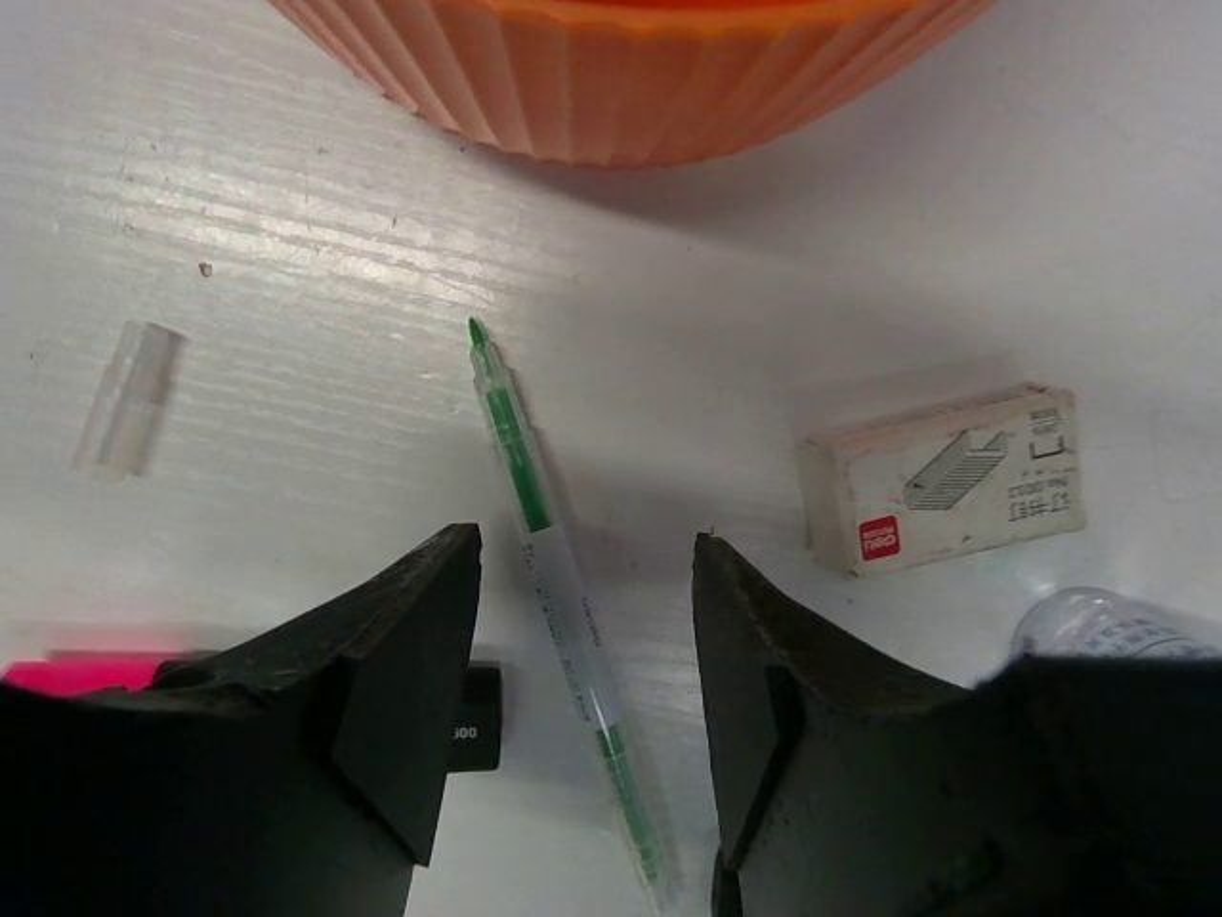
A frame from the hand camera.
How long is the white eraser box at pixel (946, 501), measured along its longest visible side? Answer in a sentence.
The span of the white eraser box at pixel (946, 501) along its longest direction is 5.6 cm.
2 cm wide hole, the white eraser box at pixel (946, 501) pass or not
No.
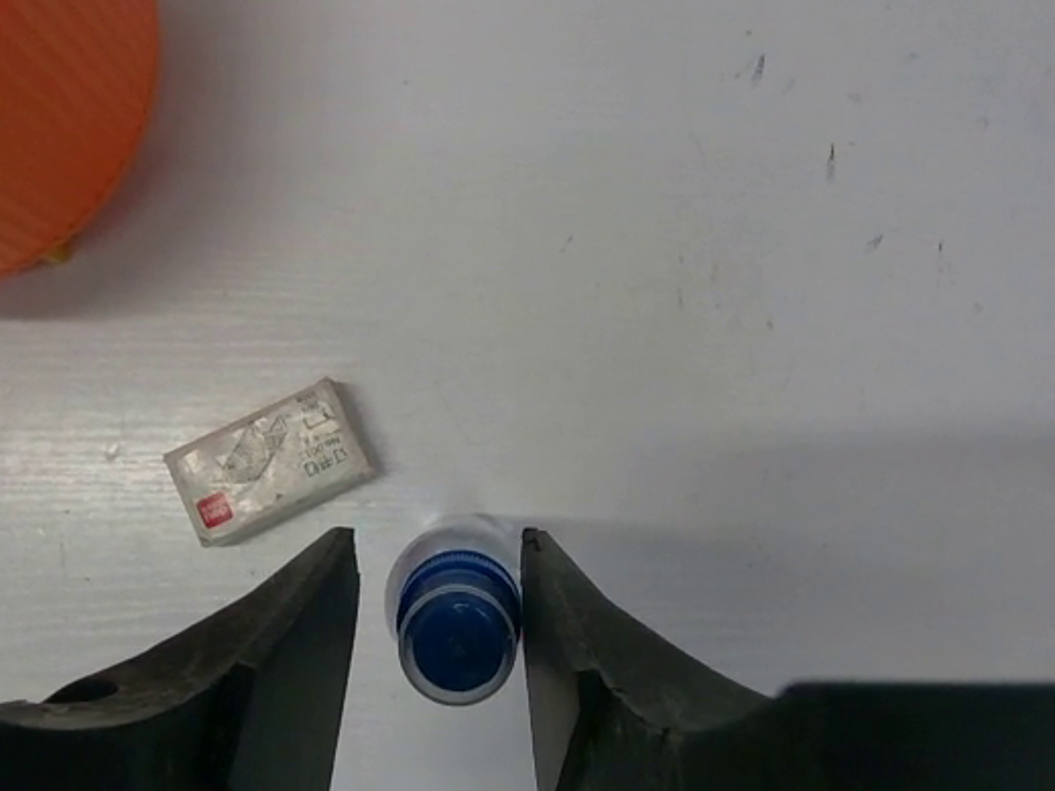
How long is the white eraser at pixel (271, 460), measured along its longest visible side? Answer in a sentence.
The span of the white eraser at pixel (271, 460) along its longest direction is 5.4 cm.
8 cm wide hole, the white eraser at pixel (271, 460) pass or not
Yes.
